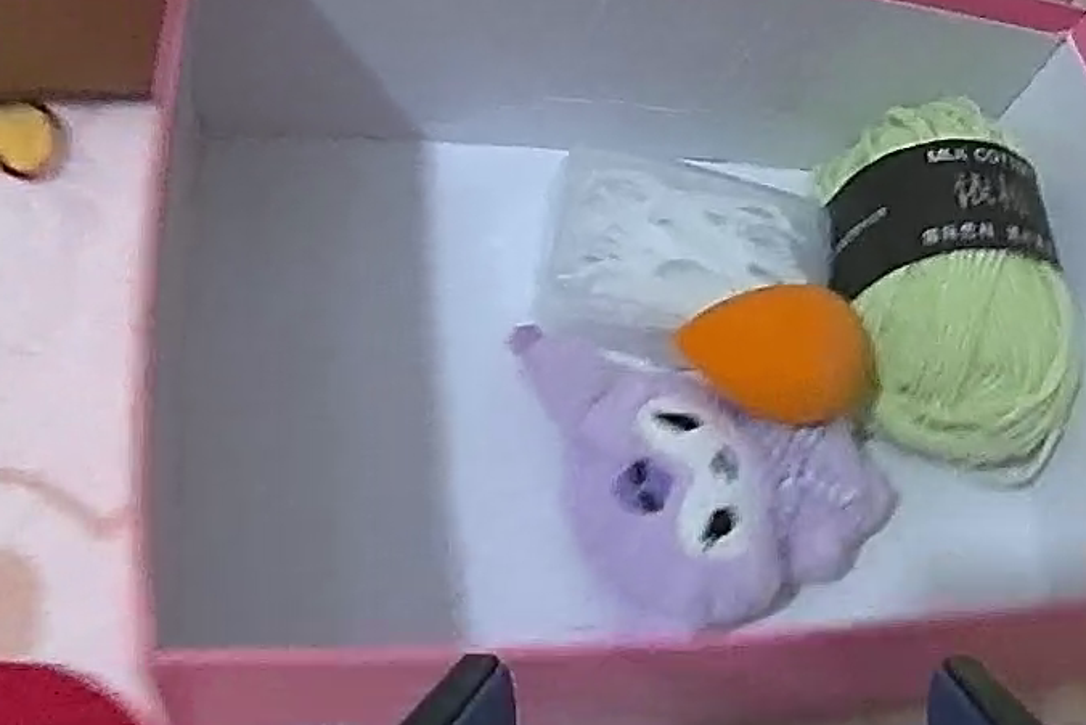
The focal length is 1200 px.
### If the orange egg-shaped sponge is the target, which direction of camera turn would worsen the aim, right or left?
Left.

### Suppose the box near [379, 74] and a cup placed at the exact middle of the image trade positions. Which way does the box near [379, 74] travel, left or right?
Right.

### If the camera swivels sideways, in which direction, right or left, is the box near [379, 74] lost before it is ever centred?
Right.

